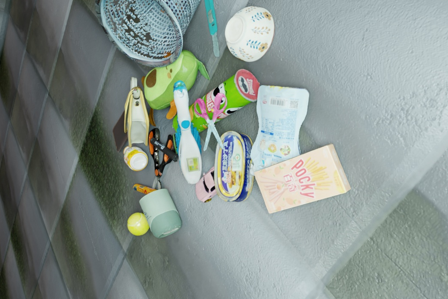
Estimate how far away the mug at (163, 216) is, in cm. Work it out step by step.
Edge pixels: (152, 191), (169, 235)
True size parallel to the image plane: about 12.3 cm
Size in the image = sqrt((169 - 152)^2 + (235 - 191)^2) = 47 px
Focal length: about 390 px
Depth = focal length * true size / size in the image = 390 * 12.3 / 47 = 102.1 cm
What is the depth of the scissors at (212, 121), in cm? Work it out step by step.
Edge pixels: (218, 93), (222, 149)
True size parallel to the image plane: about 11.9 cm
Size in the image = sqrt((222 - 218)^2 + (149 - 93)^2) = 56 px
Depth = focal length * true size / size in the image = 390 * 11.9 / 56 = 82.9 cm
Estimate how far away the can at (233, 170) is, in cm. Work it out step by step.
Edge pixels: (234, 131), (233, 201)
True size parallel to the image plane: about 14.7 cm
Size in the image = sqrt((234 - 233)^2 + (201 - 131)^2) = 70 px
Depth = focal length * true size / size in the image = 390 * 14.7 / 70 = 81.9 cm
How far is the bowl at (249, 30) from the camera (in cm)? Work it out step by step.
Edge pixels: (249, 6), (249, 62)
True size parallel to the image plane: about 11.7 cm
Size in the image = 62 - 6 = 56 px
Depth = focal length * true size / size in the image = 390 * 11.7 / 56 = 81.5 cm
